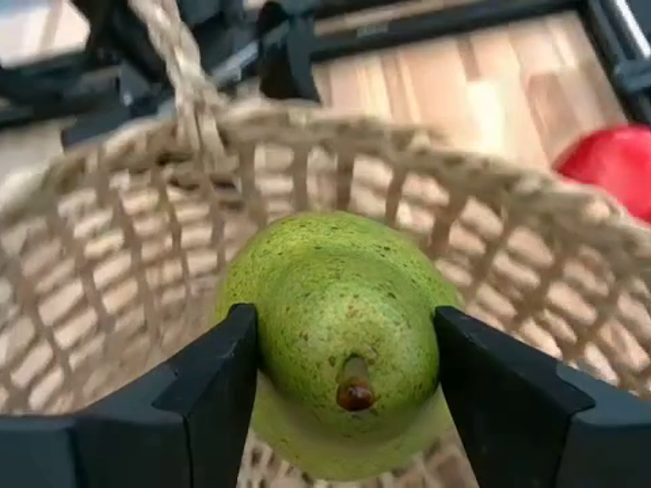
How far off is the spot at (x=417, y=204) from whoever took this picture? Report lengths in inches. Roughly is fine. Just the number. 8
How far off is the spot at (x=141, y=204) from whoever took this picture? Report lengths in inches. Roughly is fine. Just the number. 8
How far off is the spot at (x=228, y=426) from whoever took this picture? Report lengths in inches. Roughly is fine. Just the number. 3
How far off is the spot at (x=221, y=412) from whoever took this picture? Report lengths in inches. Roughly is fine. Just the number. 3
